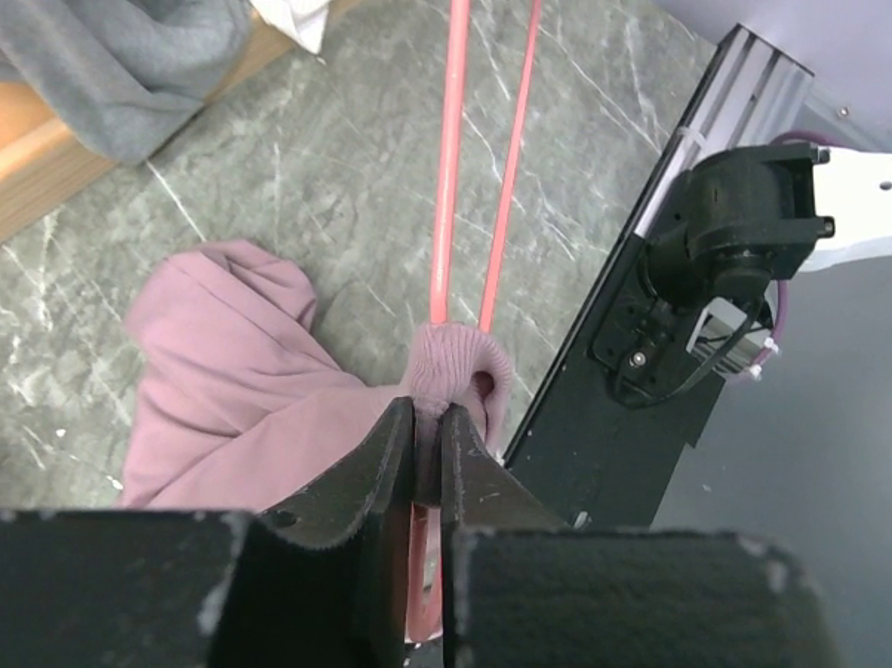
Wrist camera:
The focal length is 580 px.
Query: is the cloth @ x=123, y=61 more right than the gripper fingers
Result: no
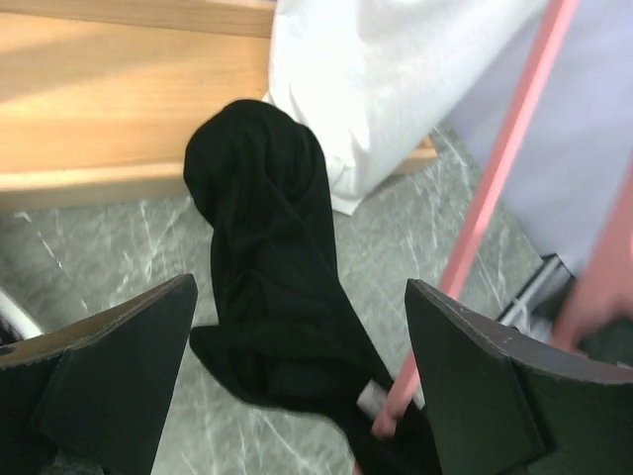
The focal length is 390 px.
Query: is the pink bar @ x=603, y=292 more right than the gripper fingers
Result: yes
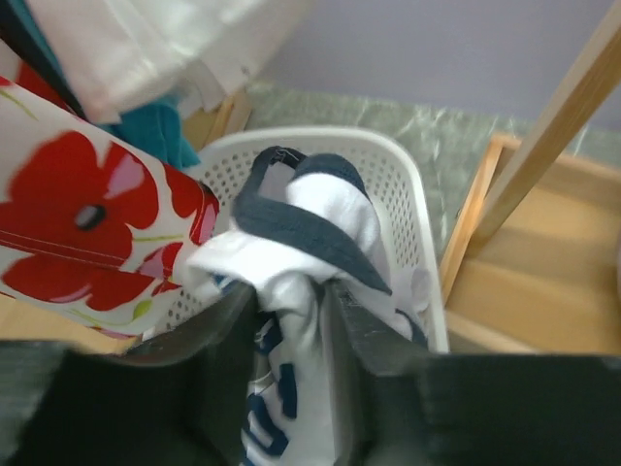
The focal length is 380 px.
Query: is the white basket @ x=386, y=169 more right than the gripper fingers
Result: yes
